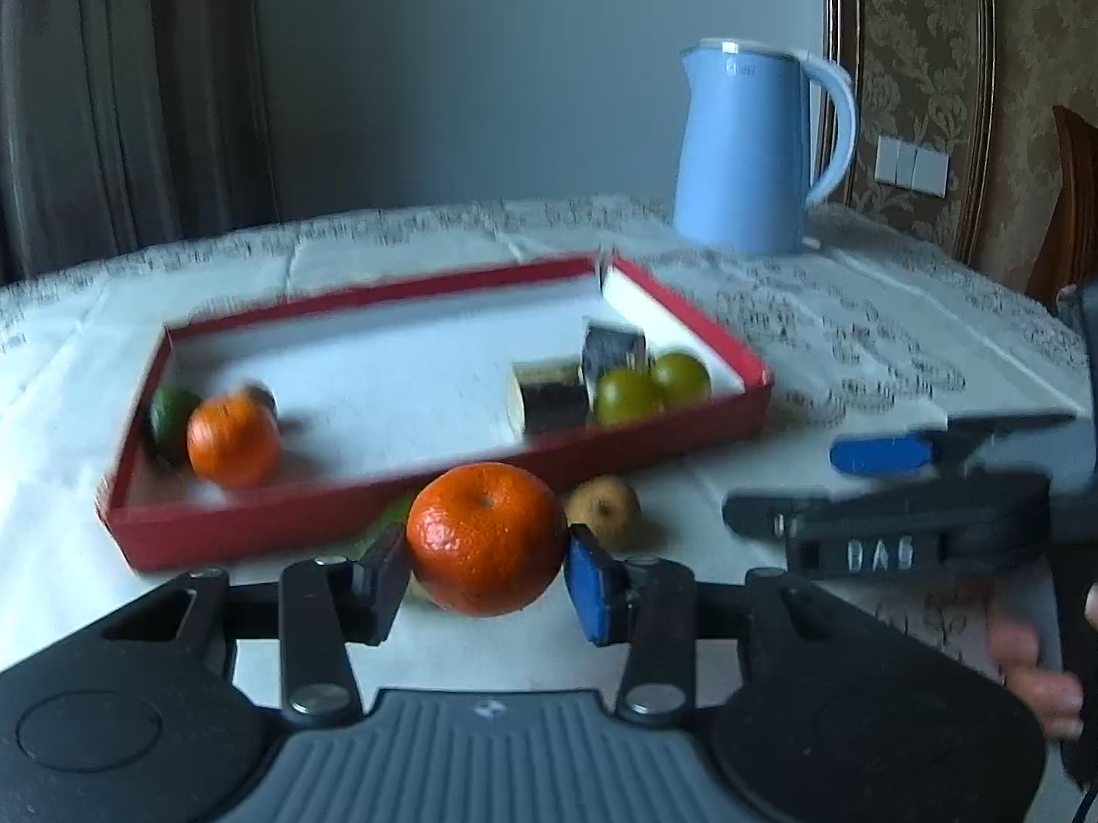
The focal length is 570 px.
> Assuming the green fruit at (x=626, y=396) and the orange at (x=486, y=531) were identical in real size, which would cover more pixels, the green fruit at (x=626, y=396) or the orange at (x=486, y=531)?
the orange
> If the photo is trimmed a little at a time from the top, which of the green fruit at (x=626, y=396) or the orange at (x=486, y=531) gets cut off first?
the green fruit
